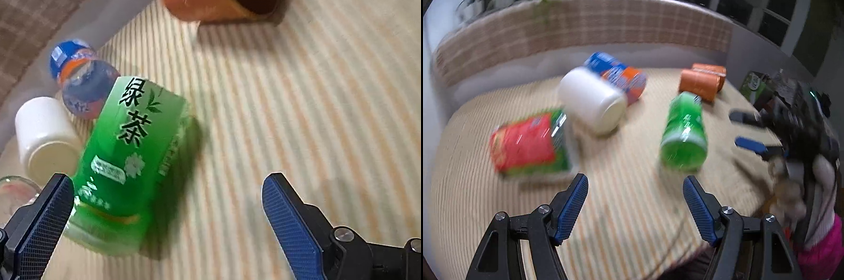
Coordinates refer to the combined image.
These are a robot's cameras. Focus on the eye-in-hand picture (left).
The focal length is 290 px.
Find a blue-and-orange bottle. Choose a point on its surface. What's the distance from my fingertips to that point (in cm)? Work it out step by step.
Where the fingertips would meet: pixel (170, 179), depth ≈ 12.9 cm
Blue-and-orange bottle: pixel (80, 78), depth ≈ 26.9 cm
Ahead = object depth - fingertip depth = 26.9 - 12.9 = 14.0 cm
Right of the fingertips ≈ -8.5 cm
Down from the fingertips ≈ -5.6 cm
Distance = √(ahead² + right² + down²) = √(14.0² + (-8.5)² + (-5.6)²) = 17.3 cm
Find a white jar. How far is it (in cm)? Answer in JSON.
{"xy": [45, 137], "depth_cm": 25.6}
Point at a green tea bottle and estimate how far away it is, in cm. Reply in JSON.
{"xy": [129, 163], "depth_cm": 17.1}
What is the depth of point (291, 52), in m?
0.176
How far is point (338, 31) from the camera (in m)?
0.155
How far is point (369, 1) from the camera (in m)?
0.144
